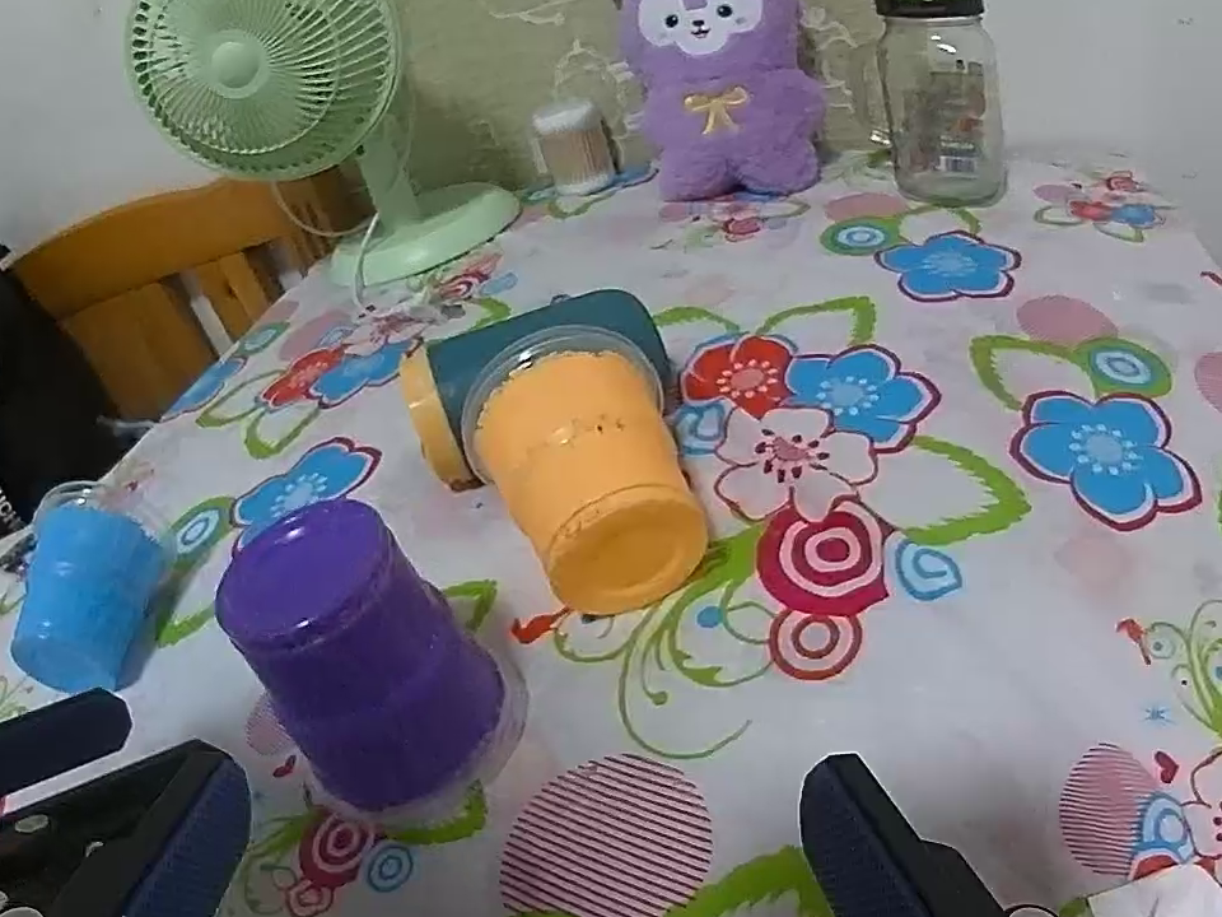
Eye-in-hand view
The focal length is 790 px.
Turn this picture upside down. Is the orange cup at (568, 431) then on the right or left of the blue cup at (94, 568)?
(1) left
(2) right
(1) left
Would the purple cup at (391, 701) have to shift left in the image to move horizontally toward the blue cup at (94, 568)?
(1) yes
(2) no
(1) yes
